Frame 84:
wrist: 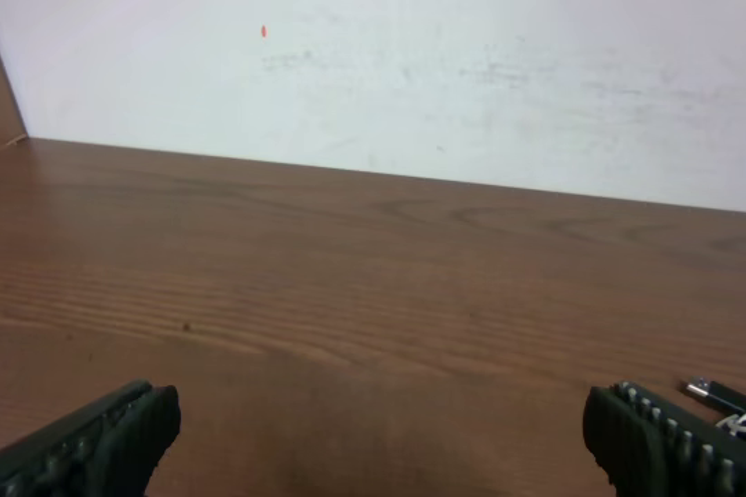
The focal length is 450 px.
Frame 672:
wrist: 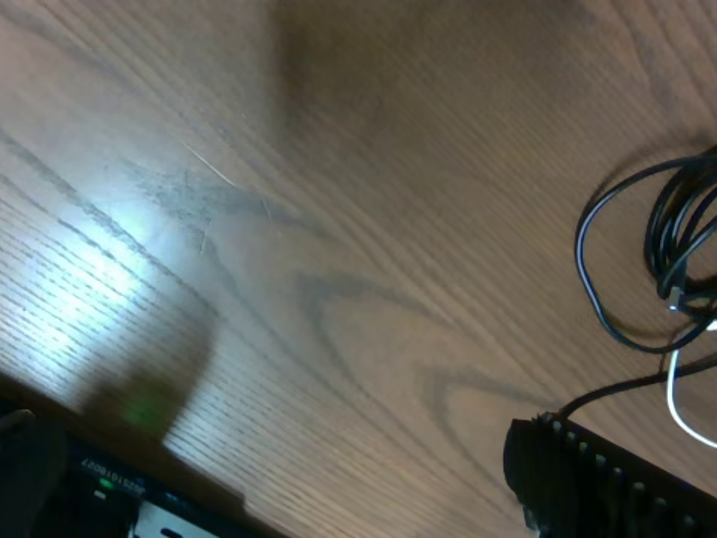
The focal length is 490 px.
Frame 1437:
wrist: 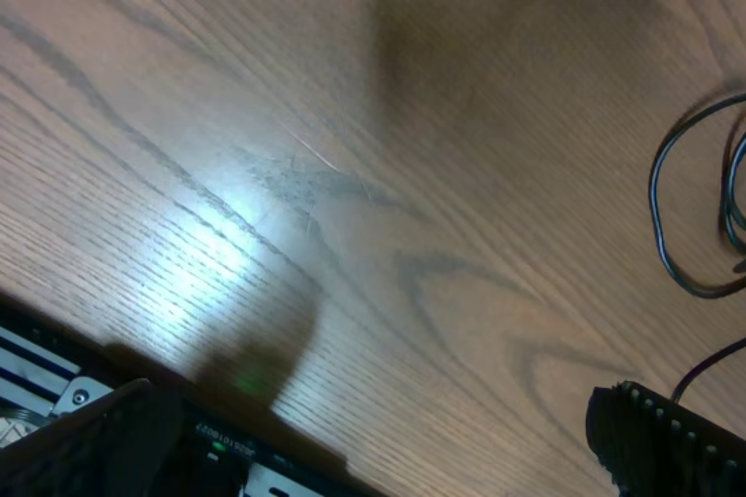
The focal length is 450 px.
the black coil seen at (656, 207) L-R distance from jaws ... 18cm right
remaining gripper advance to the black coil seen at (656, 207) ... 21cm
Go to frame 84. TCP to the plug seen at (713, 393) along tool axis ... 17cm
